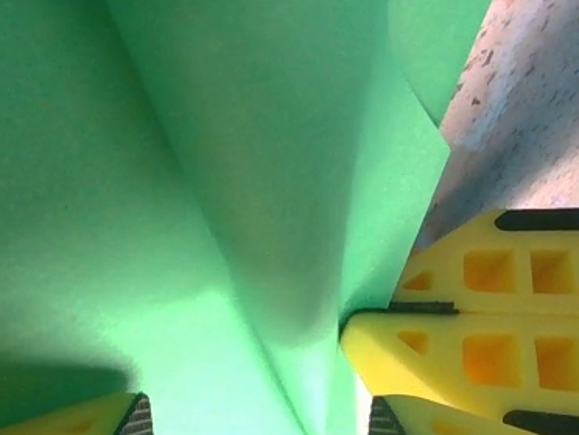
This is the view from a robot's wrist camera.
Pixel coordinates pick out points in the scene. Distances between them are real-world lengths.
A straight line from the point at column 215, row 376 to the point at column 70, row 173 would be 2 in long.
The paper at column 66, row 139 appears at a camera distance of 2 in.
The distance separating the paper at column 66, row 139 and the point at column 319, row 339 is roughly 3 in.
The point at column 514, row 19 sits 4 in from the camera.
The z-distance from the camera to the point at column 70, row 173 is 2 in.
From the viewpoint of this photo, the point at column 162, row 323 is 3 in away.
